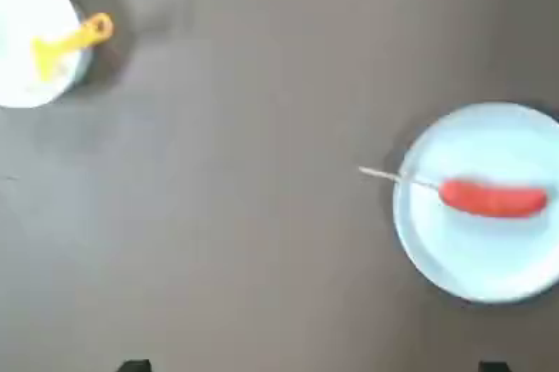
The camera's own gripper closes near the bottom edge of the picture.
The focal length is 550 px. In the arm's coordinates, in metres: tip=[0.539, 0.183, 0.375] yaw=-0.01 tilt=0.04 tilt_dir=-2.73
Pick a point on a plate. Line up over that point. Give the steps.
Plate: at (497, 263)
Spot straight below the gripper: (355, 180)
Offset right in the image ≈ 0.135 m
Offset up in the image ≈ -0.080 m
Image right, in the arm's axes = (cos(yaw), sin(yaw)) = (cos(-0.01), sin(-0.01)) = (1.000, -0.010)
Image up, in the arm's axes = (-sin(yaw), cos(yaw)) = (0.010, 1.000)
Move = offset right × image right + offset up × image up = 0.135 × (1.000, -0.010) + (-0.080) × (0.010, 1.000) = (0.134, -0.081) m
Goal = tip + move = (0.539, 0.183) + (0.134, -0.081) = (0.673, 0.102) m
Distance to move = √(0.134² + (-0.081)²) = 0.157 m
Lined up before the move (within 0.02 m)? 0.157 ≥ 0.02, so no
